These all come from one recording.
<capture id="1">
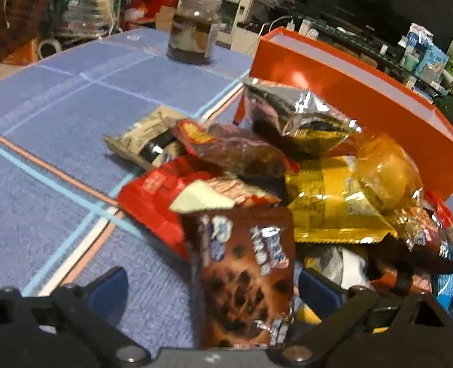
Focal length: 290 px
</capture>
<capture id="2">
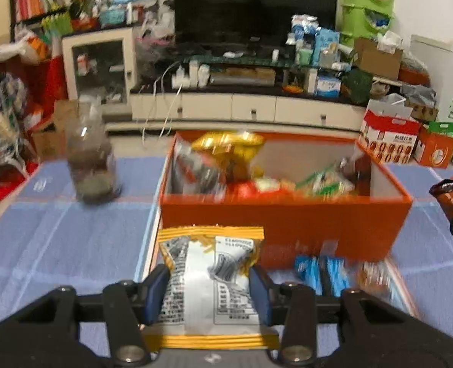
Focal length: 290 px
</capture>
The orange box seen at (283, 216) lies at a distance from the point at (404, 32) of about 2226 mm.
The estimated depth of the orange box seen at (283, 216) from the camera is 271 mm.
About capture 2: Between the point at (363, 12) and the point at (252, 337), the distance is 2005 mm.
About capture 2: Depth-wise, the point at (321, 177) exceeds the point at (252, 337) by 252 mm.
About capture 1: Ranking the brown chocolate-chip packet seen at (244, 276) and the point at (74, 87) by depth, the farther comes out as the point at (74, 87).
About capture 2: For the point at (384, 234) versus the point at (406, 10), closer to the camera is the point at (384, 234).
